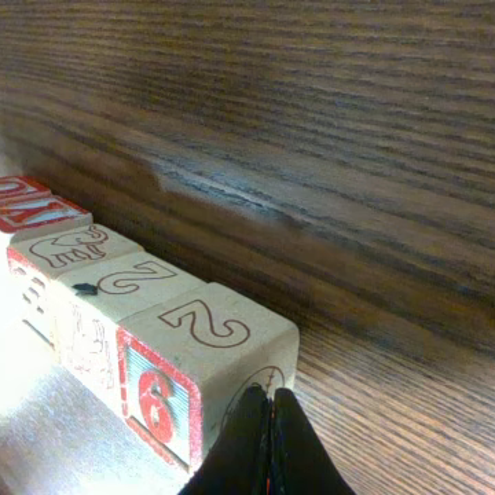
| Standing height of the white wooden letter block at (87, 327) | 37 mm |
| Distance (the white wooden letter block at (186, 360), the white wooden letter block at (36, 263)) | 62 mm |
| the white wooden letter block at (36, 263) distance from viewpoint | 124 mm |
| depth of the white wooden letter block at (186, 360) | 90 mm |
